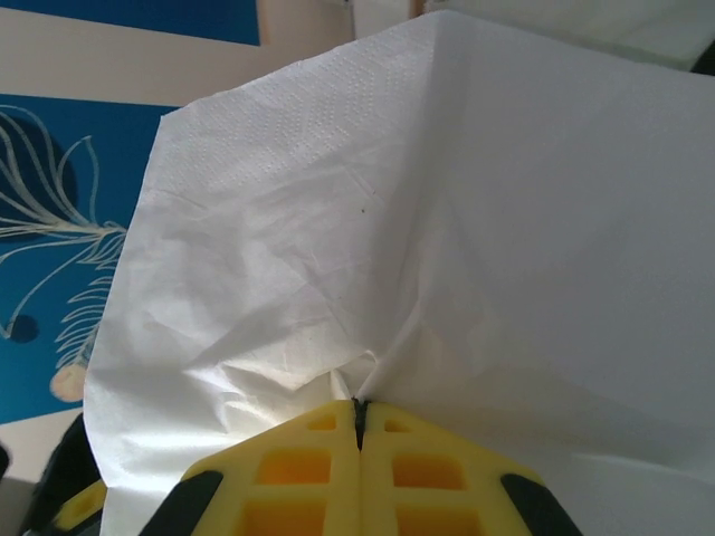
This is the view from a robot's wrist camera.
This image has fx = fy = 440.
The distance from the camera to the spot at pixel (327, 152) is 12 cm.
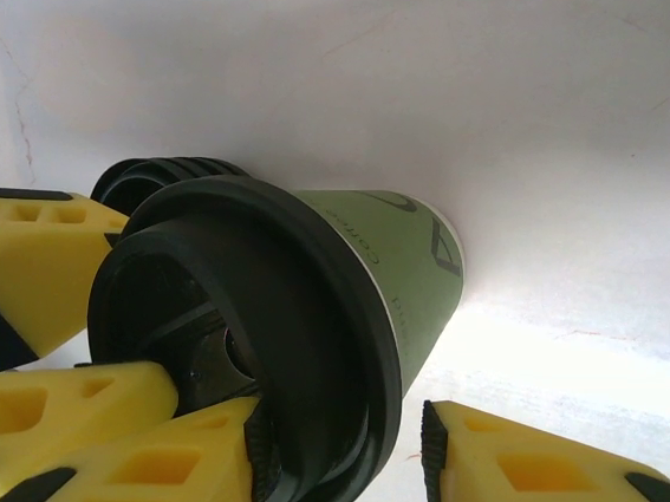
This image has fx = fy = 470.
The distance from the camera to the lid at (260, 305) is 8 cm.
